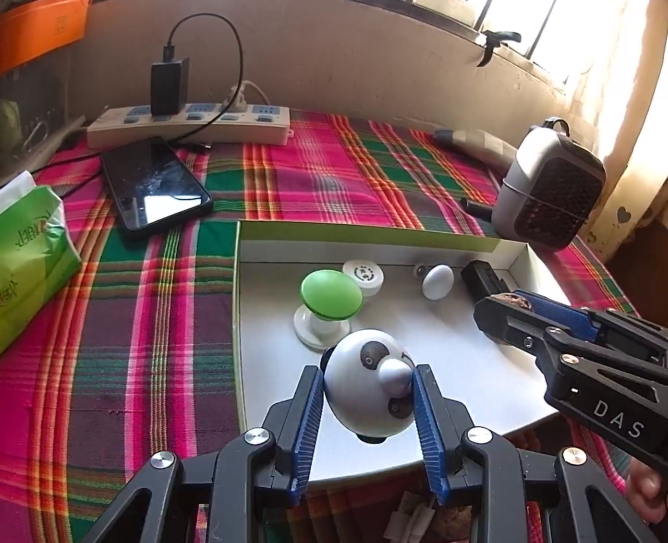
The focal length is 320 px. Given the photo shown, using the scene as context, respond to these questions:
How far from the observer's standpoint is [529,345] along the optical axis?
0.12m

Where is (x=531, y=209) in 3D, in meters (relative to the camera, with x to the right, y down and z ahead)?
(0.196, -0.066, 0.276)

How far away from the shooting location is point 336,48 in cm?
41.7

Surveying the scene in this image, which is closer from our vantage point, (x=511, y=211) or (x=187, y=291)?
(x=187, y=291)

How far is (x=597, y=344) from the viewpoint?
127 mm

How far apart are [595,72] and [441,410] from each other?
2.075ft

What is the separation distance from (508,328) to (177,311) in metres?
0.18

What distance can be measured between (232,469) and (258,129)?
33.9cm

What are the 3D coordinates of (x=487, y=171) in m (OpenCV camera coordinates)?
(0.243, -0.166, 0.460)

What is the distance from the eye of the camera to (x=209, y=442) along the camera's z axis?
0.13 m

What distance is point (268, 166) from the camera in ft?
0.98

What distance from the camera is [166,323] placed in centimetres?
16.6

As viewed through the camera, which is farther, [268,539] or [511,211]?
[511,211]

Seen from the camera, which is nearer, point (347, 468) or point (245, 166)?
point (347, 468)

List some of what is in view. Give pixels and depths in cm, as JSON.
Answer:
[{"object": "white panda-faced ball", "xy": [367, 392], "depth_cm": 11.0}, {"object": "phone", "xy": [156, 189], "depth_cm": 23.4}, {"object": "white box", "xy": [471, 382], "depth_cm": 17.9}]

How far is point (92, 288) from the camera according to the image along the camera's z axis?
0.17 meters

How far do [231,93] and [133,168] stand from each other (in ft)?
0.51

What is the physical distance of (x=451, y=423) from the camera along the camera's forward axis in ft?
0.26
